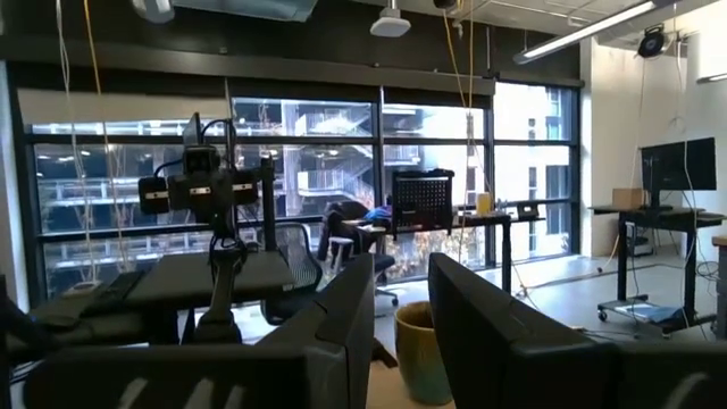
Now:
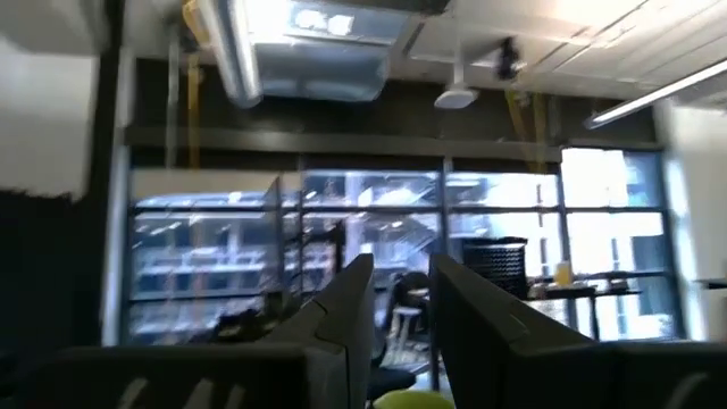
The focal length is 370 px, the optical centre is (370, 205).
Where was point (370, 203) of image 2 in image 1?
[306, 132]
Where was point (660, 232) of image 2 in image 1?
[570, 163]
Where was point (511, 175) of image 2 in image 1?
[444, 107]
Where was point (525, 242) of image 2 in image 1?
[452, 175]
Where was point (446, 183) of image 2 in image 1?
[384, 112]
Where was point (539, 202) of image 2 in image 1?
[469, 134]
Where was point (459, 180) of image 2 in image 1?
[396, 108]
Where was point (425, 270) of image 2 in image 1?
[362, 200]
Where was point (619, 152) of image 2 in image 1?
[542, 88]
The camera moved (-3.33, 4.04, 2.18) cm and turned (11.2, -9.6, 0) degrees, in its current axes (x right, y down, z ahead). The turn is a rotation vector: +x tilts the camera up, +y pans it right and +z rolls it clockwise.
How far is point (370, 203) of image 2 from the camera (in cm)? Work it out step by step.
Match in image 1: (306, 132)
Lens distortion: small
Corrected for the turn = (306, 132) rotated by (-11.2, 9.6, 0) degrees = (369, 206)
Shift in y = 206 - 203 = 3 px, too small to triangulate
Depth by eye ~ 389.2 cm
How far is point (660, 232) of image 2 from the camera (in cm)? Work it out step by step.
Match in image 1: (570, 163)
Lens distortion: small
Corrected for the turn = (570, 163) rotated by (-11.2, 9.6, 0) degrees = (658, 235)
Shift in y = 235 - 232 = 3 px, too small to triangulate
Depth by eye ~ 454.1 cm
